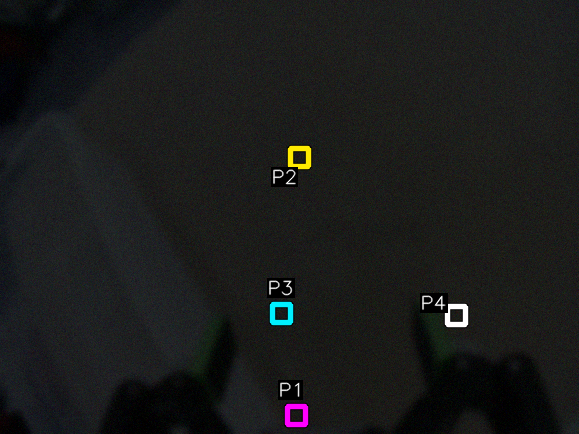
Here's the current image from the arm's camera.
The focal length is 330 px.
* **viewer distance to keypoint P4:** 222 millimeters
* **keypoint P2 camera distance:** 263 millimeters
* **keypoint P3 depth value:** 253 millimeters
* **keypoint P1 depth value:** 240 millimeters
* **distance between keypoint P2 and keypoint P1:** 214 millimeters
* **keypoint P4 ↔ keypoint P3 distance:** 137 millimeters
